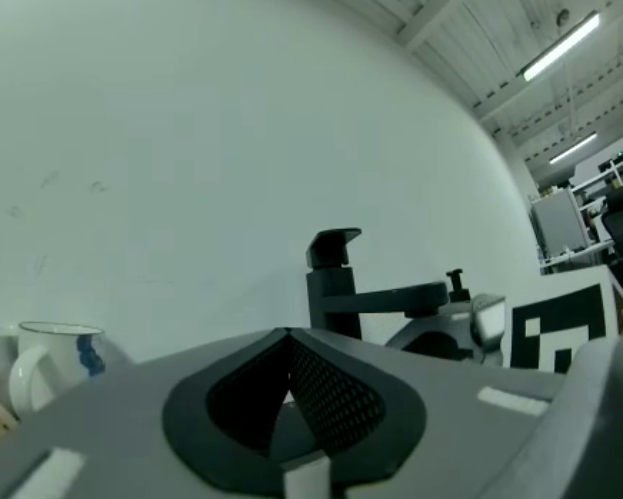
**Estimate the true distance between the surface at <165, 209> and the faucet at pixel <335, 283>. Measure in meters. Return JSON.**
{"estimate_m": 0.212}

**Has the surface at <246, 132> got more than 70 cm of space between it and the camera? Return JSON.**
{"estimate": false}

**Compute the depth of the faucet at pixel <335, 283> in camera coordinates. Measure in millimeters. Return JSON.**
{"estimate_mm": 226}

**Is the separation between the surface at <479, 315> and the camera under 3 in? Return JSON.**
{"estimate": false}

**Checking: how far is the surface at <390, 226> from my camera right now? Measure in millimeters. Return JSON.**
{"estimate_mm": 438}

